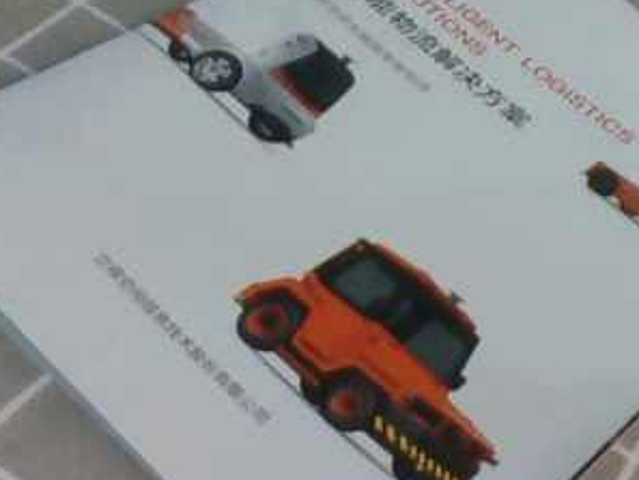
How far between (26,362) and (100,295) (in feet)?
0.092

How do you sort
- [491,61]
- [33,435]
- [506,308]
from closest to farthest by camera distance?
[33,435], [506,308], [491,61]

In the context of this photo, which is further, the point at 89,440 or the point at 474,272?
the point at 474,272

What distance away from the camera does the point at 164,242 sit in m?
0.379

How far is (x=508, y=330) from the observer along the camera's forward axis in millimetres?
384

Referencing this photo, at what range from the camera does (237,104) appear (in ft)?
1.382

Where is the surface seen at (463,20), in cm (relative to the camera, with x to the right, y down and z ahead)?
(5.3, -8.0, 47.4)

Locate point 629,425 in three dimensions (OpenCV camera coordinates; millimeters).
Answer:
(88, 53, 370)

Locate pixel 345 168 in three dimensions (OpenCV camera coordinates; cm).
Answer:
(0.8, -2.3, 41.3)

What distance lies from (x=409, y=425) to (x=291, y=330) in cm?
4.3

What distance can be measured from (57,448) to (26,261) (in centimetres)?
5.9

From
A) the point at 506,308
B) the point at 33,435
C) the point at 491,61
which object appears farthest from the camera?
the point at 491,61

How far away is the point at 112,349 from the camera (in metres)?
0.352

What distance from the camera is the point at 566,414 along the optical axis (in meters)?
0.369

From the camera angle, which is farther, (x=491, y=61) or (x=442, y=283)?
(x=491, y=61)

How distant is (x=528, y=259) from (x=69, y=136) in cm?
14.5

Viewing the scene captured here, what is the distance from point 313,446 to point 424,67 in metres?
0.162

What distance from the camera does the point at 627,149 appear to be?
1.471 ft

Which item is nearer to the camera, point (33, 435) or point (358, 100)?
point (33, 435)

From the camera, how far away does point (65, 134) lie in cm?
39.7

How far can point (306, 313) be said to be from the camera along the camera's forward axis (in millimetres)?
372

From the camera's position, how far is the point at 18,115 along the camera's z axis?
0.398m

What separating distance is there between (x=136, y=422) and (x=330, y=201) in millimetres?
100
